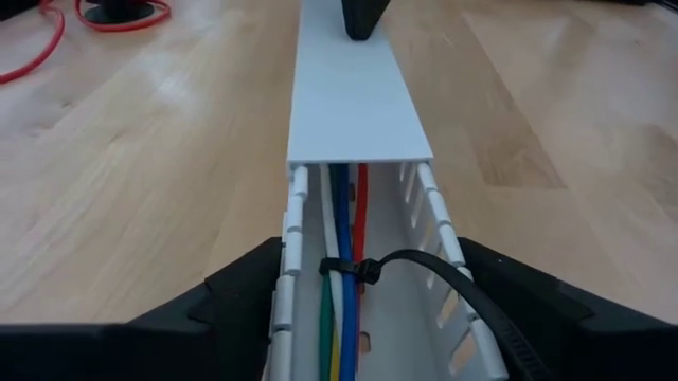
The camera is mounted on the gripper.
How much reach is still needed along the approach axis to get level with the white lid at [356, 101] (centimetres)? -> 5.0
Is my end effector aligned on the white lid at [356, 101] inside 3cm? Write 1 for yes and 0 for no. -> 0
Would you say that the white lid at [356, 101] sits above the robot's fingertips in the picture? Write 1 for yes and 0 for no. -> 1
